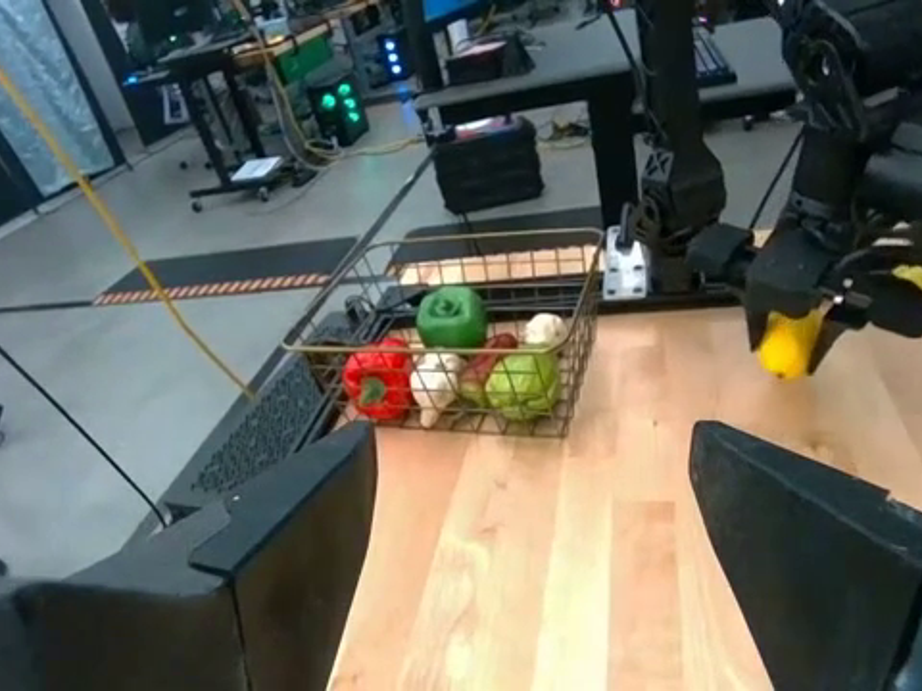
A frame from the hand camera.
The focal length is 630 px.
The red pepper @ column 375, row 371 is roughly 3 inches across.
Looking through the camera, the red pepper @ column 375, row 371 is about 25 inches away.
